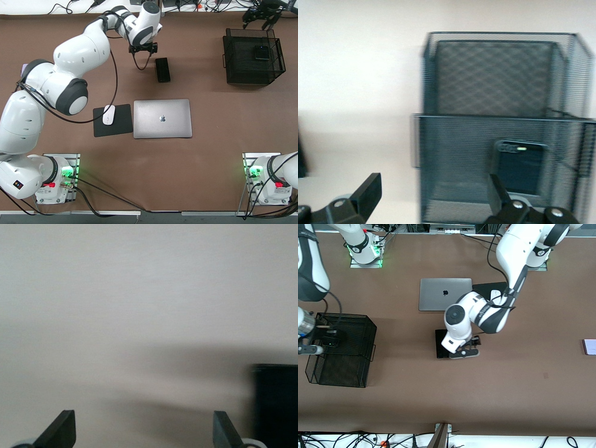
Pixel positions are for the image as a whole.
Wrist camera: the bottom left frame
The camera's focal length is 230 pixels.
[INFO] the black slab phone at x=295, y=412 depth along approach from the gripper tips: 2.0 cm.
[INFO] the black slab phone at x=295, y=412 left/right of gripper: Right.
